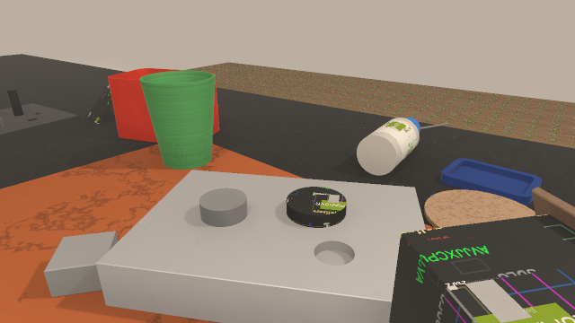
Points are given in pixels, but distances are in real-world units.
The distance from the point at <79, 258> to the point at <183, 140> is 20.2 centimeters.
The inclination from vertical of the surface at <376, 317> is 0°.
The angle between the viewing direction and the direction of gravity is 67°.
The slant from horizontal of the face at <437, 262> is 0°.
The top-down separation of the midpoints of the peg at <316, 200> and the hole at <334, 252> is 5.4 centimeters.
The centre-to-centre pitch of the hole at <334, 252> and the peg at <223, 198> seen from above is 9.4 centimeters.
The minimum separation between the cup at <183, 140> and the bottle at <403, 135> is 17.8 centimeters.
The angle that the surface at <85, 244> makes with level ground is 0°.
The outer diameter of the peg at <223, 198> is 3.6 centimeters.
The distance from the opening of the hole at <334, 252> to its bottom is 0.8 centimeters.
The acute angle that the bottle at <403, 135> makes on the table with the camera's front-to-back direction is 34°.
